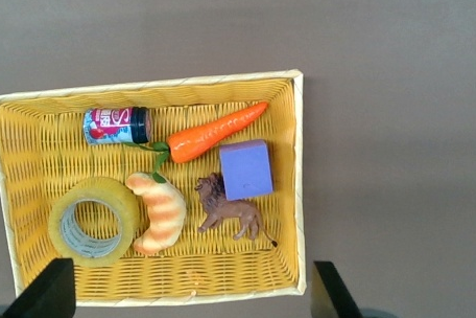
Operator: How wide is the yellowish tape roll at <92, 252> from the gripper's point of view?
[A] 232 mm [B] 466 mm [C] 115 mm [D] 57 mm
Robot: [C] 115 mm
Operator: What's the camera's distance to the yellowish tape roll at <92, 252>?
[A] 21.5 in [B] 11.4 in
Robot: [A] 21.5 in
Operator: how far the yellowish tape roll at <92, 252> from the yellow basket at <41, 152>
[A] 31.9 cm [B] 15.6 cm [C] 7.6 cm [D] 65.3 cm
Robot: [B] 15.6 cm
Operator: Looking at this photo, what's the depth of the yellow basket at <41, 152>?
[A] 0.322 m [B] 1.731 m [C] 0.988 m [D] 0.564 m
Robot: [D] 0.564 m
